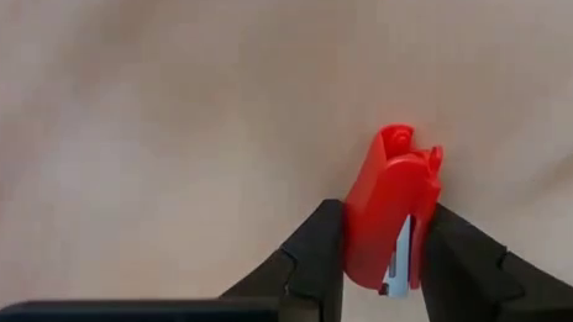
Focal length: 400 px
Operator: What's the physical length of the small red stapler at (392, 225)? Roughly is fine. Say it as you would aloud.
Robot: Four centimetres.
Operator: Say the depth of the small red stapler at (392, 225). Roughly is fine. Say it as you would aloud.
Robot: Nine centimetres.
